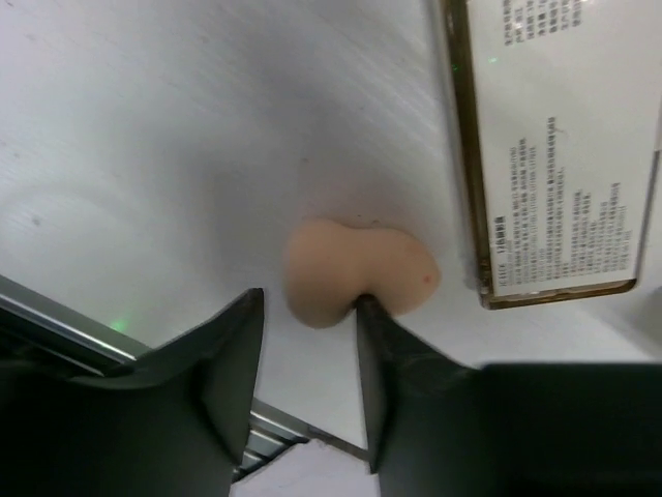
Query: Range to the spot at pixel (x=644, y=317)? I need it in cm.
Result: 15.9cm
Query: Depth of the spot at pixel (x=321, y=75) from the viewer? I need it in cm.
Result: 12.0cm
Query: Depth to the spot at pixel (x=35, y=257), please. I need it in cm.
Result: 18.1cm
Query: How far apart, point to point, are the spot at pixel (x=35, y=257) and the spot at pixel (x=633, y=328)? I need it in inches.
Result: 10.2in
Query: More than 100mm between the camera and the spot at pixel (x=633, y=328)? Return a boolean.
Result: True
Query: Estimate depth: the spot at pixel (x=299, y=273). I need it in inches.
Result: 5.6in
